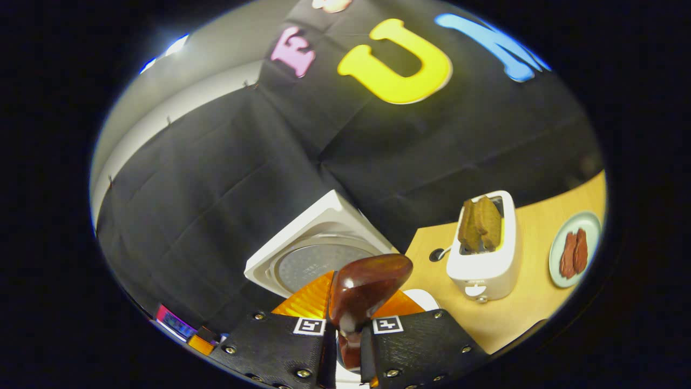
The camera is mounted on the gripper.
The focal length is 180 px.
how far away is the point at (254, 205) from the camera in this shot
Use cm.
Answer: about 83.9cm
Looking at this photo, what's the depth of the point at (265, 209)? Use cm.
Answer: about 86.2cm
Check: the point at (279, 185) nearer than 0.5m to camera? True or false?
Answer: false
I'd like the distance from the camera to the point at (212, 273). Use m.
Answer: about 0.684m
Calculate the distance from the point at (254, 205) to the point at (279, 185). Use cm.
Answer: about 22.3cm
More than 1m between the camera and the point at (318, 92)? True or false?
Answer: false
